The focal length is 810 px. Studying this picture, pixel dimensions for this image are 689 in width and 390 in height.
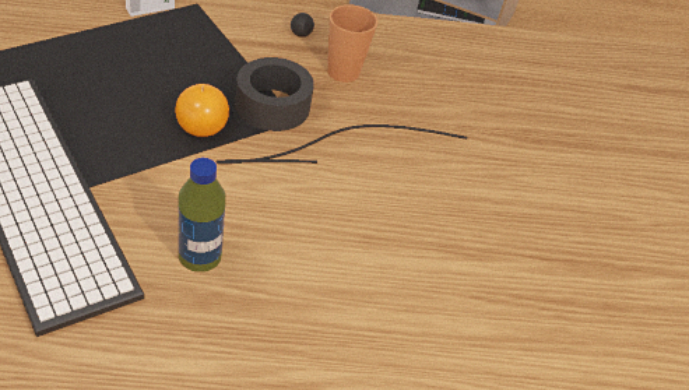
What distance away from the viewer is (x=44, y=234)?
963 millimetres

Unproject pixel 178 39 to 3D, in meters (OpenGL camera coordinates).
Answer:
(-0.270, 0.252, -1.300)

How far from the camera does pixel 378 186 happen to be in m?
1.136

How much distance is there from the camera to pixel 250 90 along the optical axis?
45.80 inches

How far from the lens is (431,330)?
3.214 ft

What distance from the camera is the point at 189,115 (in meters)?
1.103

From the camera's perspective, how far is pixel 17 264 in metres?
0.928

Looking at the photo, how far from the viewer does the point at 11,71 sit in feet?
3.888

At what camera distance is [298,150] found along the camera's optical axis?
1.159 m

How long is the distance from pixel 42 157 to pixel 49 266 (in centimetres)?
18.8

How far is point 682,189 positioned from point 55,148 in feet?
2.934

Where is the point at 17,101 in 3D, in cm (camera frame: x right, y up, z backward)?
(-46.5, 13.4, -111.8)

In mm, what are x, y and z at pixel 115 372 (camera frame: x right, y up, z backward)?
(-252, -196, -869)

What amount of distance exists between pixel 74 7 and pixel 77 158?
365mm

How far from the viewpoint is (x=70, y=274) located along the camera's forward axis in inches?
36.53
